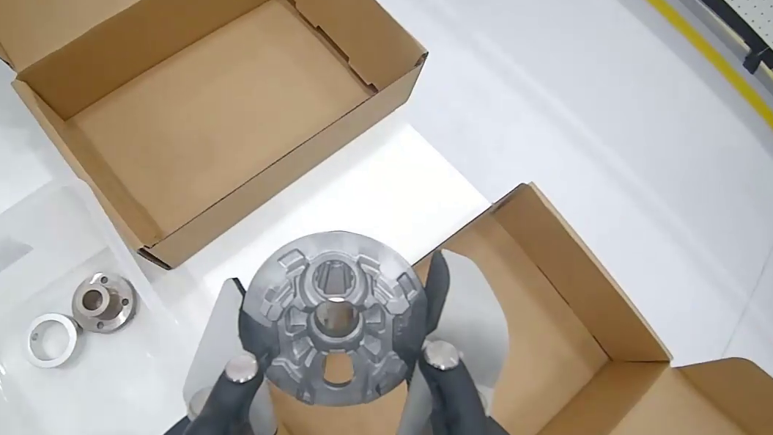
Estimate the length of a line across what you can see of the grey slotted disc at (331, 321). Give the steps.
True size ≈ 5.5 cm
Edge pixels: (302, 401), (363, 236)
Size in the image = √((363 − 302)² + (401 − 236)²) = 176 px
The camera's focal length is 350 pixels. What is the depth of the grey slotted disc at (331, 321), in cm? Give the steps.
Distance from the camera = focal length × true size / size in the image = 350 × 5.5 / 176 = 10.9 cm
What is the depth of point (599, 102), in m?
1.196
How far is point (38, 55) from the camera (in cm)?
30.6
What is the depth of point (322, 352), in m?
0.109
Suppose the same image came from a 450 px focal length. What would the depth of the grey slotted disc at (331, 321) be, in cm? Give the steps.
Distance from the camera = focal length × true size / size in the image = 450 × 5.5 / 176 = 14.1 cm
